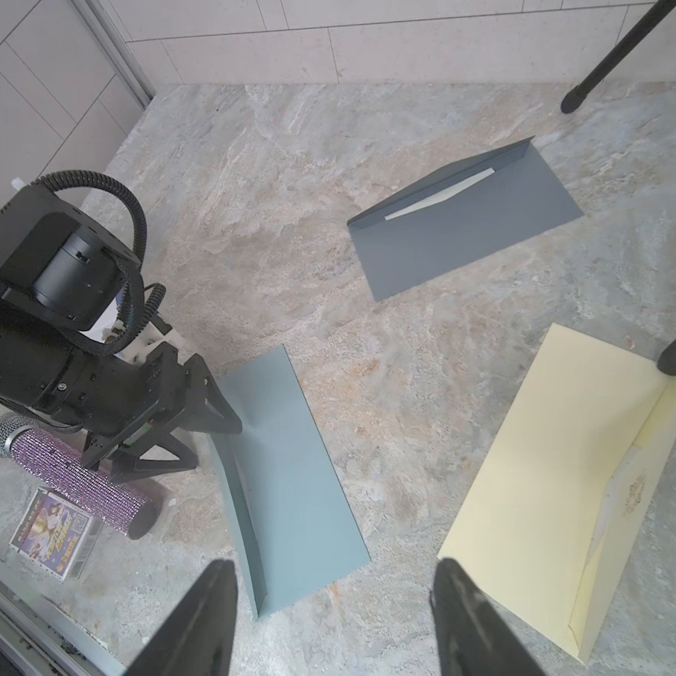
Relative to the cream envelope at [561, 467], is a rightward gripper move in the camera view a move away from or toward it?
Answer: toward
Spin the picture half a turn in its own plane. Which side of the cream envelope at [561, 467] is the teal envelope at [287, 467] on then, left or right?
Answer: right
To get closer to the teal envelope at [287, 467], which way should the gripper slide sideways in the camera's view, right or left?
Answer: left
